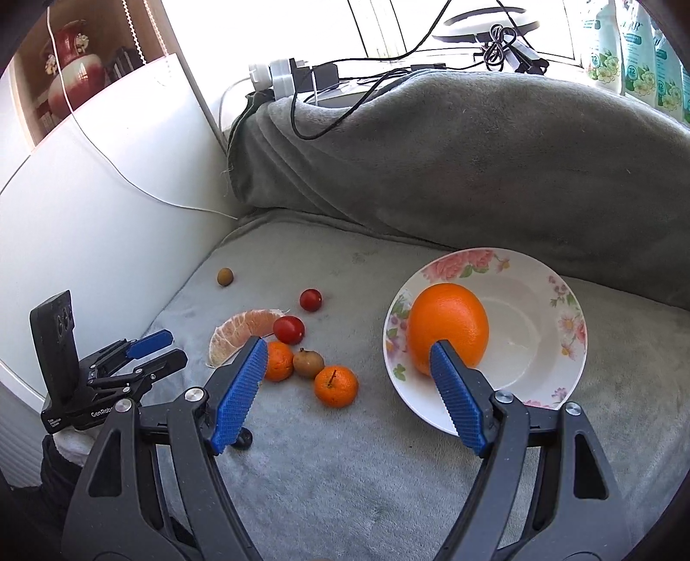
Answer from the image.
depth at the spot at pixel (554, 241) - 209 mm.
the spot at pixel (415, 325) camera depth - 186 mm.
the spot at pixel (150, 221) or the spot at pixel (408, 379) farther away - The spot at pixel (150, 221).
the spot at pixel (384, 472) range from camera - 158 mm.
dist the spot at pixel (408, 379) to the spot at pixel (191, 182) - 465 mm.
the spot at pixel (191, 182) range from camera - 405 mm.
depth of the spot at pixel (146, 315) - 372 mm.
